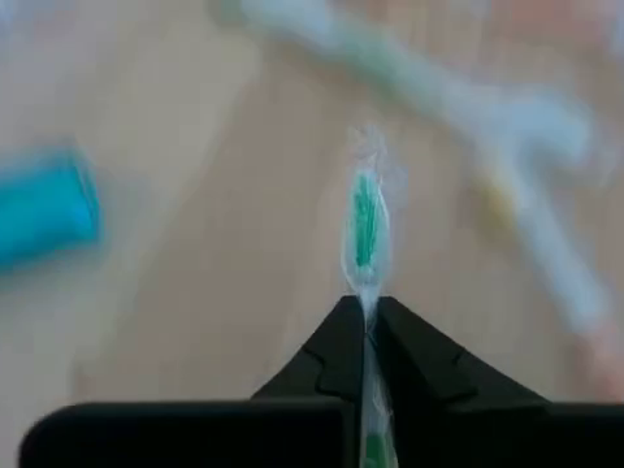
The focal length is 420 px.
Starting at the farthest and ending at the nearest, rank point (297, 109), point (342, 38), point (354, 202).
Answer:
point (342, 38)
point (297, 109)
point (354, 202)

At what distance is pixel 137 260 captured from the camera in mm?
144

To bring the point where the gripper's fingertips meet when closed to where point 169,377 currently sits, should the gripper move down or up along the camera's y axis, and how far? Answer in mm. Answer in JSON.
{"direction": "down", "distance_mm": 22}

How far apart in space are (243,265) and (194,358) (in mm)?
34

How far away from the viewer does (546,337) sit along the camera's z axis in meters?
0.13

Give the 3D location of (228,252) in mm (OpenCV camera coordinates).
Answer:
(-29, 7, 146)

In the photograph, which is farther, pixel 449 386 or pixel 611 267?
pixel 611 267

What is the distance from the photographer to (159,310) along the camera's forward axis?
135 mm

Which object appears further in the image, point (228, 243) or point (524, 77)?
point (524, 77)

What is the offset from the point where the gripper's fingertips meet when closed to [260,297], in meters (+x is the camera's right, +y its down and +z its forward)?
(-0.031, 0.000, 0.029)

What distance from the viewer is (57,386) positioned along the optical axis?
0.397ft

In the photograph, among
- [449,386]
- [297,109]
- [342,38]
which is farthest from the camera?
[342,38]

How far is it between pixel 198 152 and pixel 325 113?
5.8cm

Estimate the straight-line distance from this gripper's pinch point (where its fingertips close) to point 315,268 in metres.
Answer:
0.04

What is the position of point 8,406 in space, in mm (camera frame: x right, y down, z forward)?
(-84, 48, 118)

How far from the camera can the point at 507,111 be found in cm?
19.1

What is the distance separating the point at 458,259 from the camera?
0.485 feet

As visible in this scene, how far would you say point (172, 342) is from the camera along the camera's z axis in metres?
0.13

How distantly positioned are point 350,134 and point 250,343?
9.8cm

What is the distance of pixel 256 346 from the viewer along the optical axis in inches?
5.08

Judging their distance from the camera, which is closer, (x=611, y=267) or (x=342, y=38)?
(x=611, y=267)

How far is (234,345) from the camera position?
0.13 meters

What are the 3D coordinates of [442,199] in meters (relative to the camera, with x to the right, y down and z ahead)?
(0.051, -0.013, 0.162)

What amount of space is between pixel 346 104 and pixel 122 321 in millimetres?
127

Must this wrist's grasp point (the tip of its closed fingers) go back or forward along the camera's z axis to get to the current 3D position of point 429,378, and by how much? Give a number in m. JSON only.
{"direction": "back", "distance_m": 0.045}

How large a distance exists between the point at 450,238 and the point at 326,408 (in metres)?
0.13

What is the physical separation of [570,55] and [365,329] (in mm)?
214
